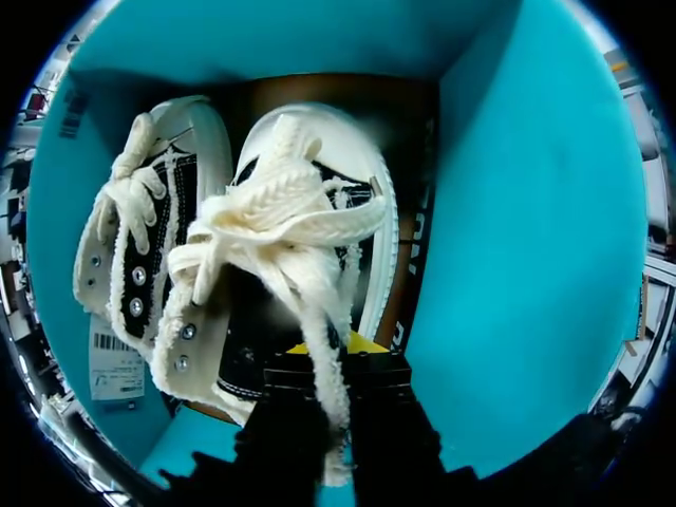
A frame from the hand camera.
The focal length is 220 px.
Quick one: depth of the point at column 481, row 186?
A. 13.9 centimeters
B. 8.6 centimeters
B
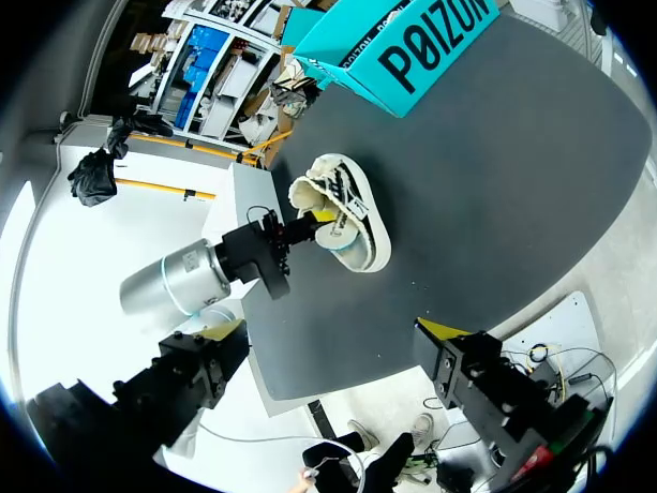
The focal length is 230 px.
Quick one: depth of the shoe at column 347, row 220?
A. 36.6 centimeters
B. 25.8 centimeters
A
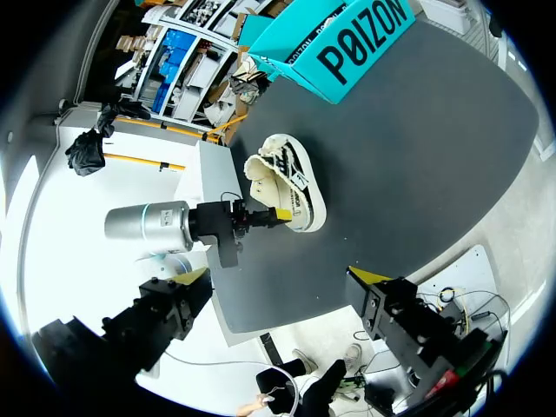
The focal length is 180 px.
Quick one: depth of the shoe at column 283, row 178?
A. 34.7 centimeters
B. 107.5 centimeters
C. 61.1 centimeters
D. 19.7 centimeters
A
